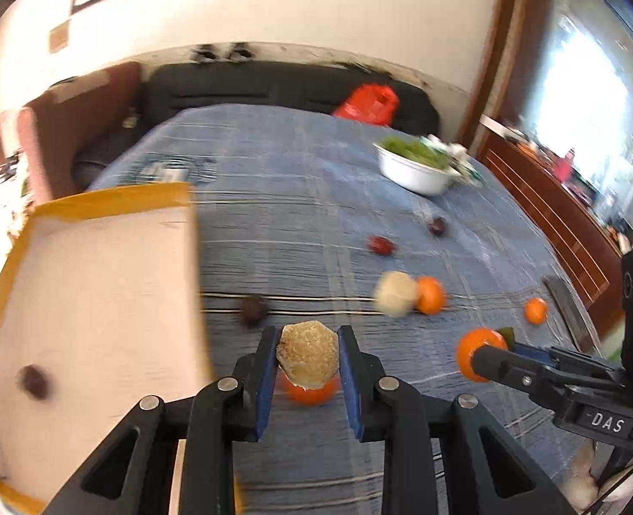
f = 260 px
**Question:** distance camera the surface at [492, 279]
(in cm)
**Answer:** 30.1 cm

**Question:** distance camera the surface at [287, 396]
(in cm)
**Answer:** 16.6 cm

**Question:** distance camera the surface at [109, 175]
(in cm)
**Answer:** 31.5 cm

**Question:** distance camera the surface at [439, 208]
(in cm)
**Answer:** 37.5 cm

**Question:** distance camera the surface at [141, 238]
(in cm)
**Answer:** 23.7 cm

